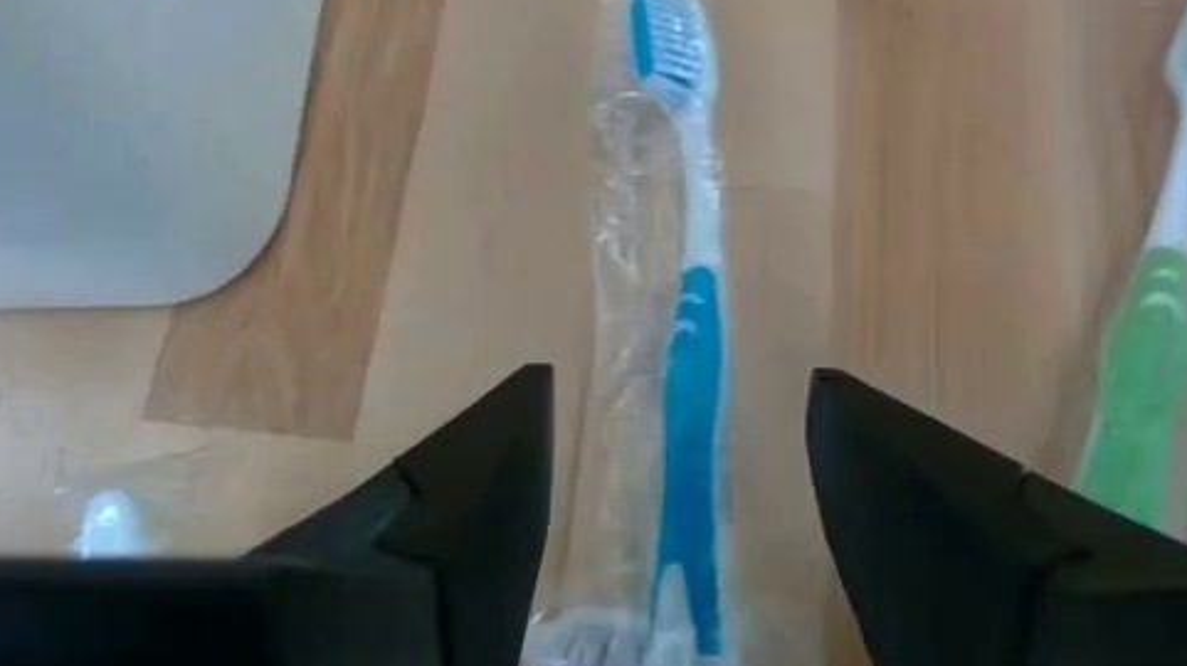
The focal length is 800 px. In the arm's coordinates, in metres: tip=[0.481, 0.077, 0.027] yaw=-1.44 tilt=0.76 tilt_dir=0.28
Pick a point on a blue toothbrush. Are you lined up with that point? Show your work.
Blue toothbrush: at (677, 371)
Spot straight below the gripper: (696, 442)
Offset right in the picture ≈ -0.003 m
Offset up in the picture ≈ 0.014 m
Picture right, in the arm's axes = (cos(yaw), sin(yaw)) = (cos(-1.44), sin(-1.44)) = (0.130, -0.991)
Picture up, in the arm's axes = (-sin(yaw), cos(yaw)) = (0.991, 0.130)
Move = offset right × picture right + offset up × picture up = -0.003 × (0.130, -0.991) + 0.014 × (0.991, 0.130) = (0.013, 0.005) m
Goal = tip + move = (0.481, 0.077) + (0.013, 0.005) = (0.494, 0.082) m
Distance to move = √(0.013² + 0.005²) = 0.014 m
Lined up (within 0.02 m)? 0.014 < 0.02, so yes
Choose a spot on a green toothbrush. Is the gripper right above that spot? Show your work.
Green toothbrush: at (1173, 284)
Spot straight below the gripper: (696, 442)
Offset right in the picture ≈ 0.084 m
Offset up in the picture ≈ 0.024 m
Picture right, in the arm's axes = (cos(yaw), sin(yaw)) = (cos(-1.44), sin(-1.44)) = (0.130, -0.991)
Picture up, in the arm's axes = (-sin(yaw), cos(yaw)) = (0.991, 0.130)
Move = offset right × picture right + offset up × picture up = 0.084 × (0.130, -0.991) + 0.024 × (0.991, 0.130) = (0.035, -0.080) m
Goal = tip + move = (0.481, 0.077) + (0.035, -0.080) = (0.516, -0.003) m
Distance to move = √(0.035² + (-0.080)²) = 0.087 m
Lined up (within 0.02 m)? 0.087 ≥ 0.02, so no
